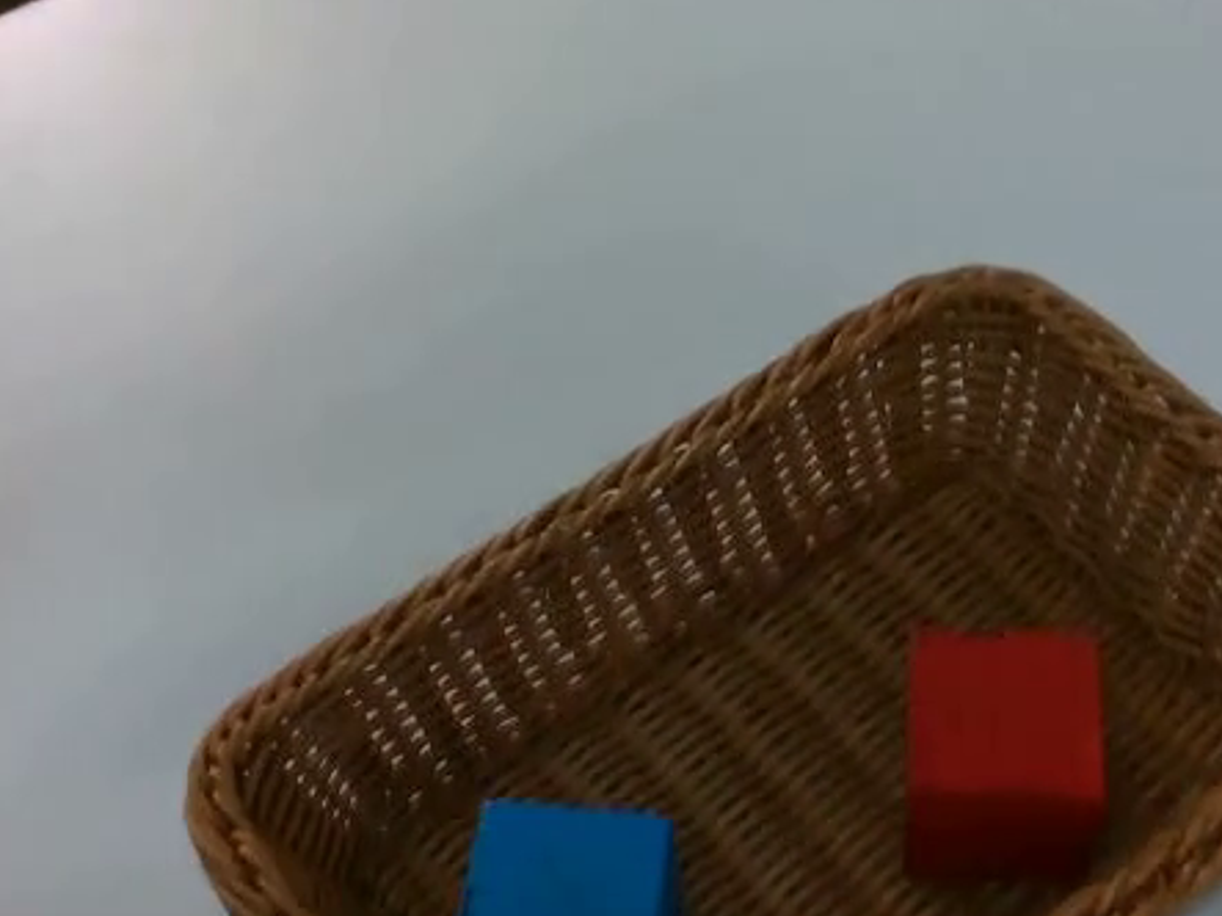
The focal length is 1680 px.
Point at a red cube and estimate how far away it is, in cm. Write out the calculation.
Pixel: (1002, 749)
Edges: (1006, 633), (1006, 878)
Span in the image = 878 - 633 = 245 px
Real span: about 6.7 cm
Distance = focal length * real span / span in the image = 1680 * 6.7 / 245 = 45.9 cm
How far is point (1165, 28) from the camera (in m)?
0.659
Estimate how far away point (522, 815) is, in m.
0.424
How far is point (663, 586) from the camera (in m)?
0.502
